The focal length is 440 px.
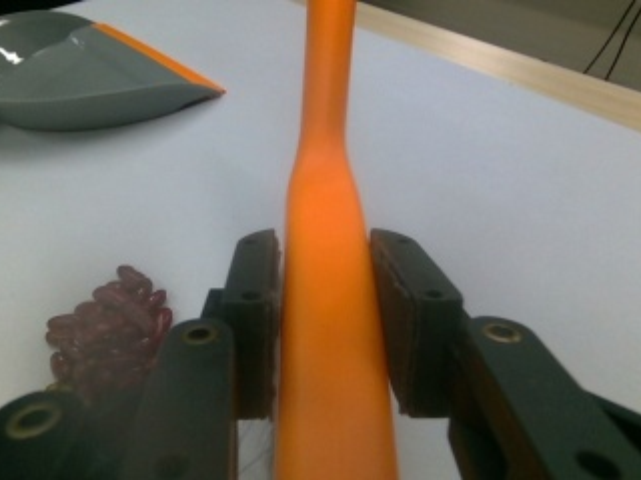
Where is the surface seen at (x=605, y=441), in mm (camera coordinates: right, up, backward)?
(31, -22, -51)

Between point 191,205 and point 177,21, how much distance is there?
0.264 metres

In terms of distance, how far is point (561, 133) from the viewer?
0.277 meters

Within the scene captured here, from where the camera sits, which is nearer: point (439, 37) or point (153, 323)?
point (153, 323)

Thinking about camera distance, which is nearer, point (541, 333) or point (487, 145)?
point (541, 333)

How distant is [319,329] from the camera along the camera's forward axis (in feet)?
0.273

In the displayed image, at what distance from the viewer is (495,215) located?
22.4cm

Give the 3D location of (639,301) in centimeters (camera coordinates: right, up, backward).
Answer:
(13.1, -2.5, -19.1)

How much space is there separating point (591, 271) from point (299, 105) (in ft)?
0.634

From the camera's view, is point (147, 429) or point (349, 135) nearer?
point (147, 429)

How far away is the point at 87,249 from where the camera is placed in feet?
0.646

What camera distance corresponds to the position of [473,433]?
2.71 inches

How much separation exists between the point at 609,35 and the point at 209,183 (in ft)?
4.223

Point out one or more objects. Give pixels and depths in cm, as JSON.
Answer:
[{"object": "beans", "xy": [109, 325], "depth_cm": 16.6}, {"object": "handle", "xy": [327, 301], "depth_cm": 8.7}]

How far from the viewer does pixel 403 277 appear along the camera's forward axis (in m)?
0.083

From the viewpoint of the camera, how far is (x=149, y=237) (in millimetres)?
204

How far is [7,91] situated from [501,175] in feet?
1.091

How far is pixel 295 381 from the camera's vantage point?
78mm
